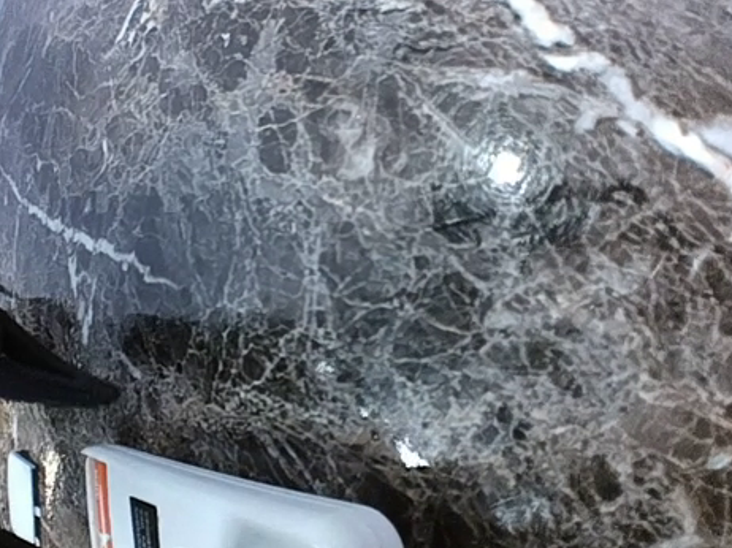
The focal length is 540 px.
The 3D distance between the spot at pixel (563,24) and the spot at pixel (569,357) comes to 5.9 centimeters.
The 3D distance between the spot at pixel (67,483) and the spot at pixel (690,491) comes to 22.8 centimeters.
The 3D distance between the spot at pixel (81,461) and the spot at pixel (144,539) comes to 9.1 centimeters.
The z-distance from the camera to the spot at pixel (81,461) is 19.1 centimeters.
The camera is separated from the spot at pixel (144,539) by 12.1 centimeters.
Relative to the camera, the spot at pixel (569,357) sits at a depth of 8.4 centimeters.
